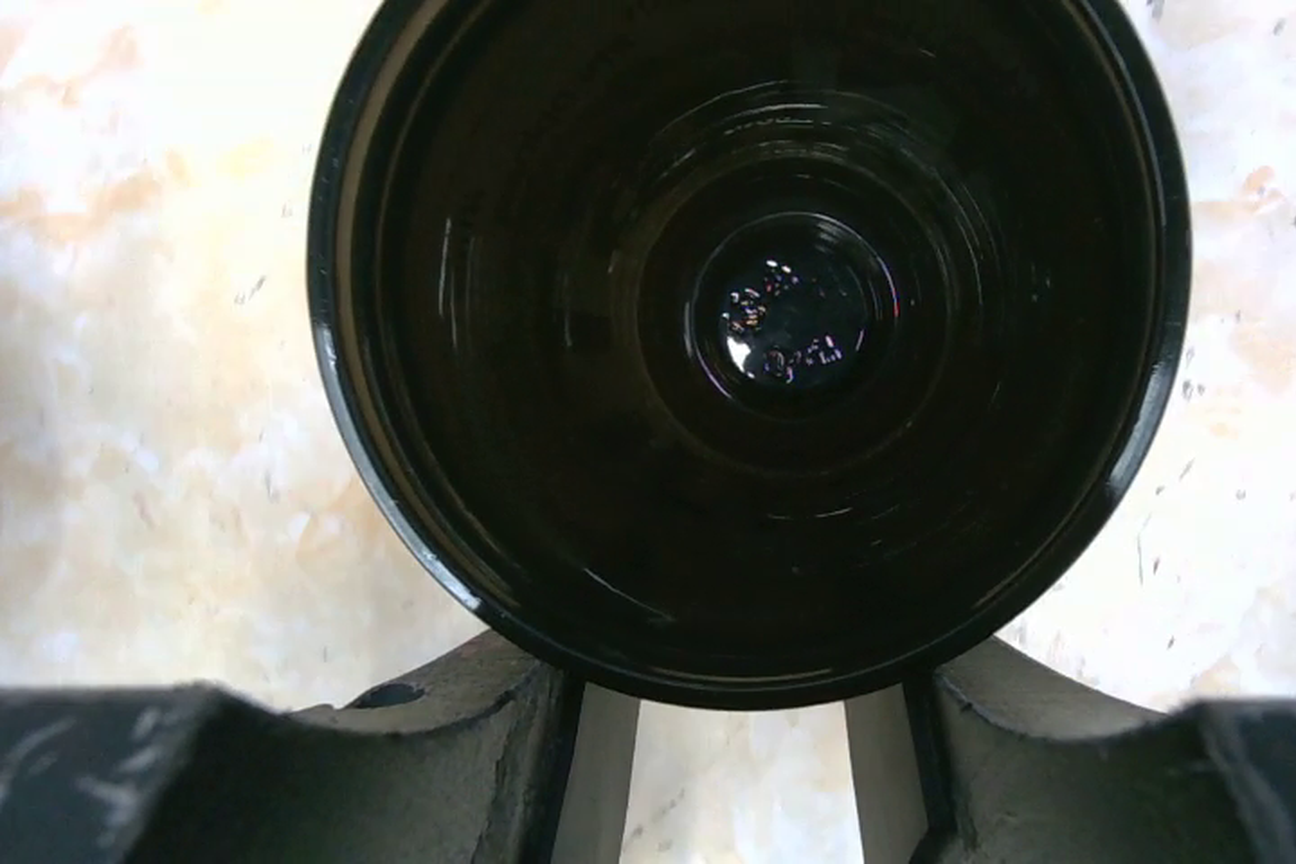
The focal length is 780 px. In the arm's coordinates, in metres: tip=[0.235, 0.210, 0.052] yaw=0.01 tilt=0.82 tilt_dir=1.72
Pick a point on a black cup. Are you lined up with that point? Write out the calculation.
Black cup: at (749, 251)
Where the gripper would land, going straight down: (743, 544)
Error right in the image ≈ 0.003 m
Error up in the image ≈ 0.054 m
Image right, in the arm's axes = (cos(yaw), sin(yaw)) = (cos(0.01), sin(0.01)) = (1.000, 0.010)
Image up, in the arm's axes = (-sin(yaw), cos(yaw)) = (-0.010, 1.000)
Move = error right × image right + error up × image up = 0.003 × (1.000, 0.010) + 0.054 × (-0.010, 1.000) = (0.002, 0.054) m
Goal = tip + move = (0.235, 0.210) + (0.002, 0.054) = (0.237, 0.264) m
Length of the move = √(0.002² + 0.054²) = 0.054 m
Lined up (within 0.02 m)? 0.054 ≥ 0.02, so no
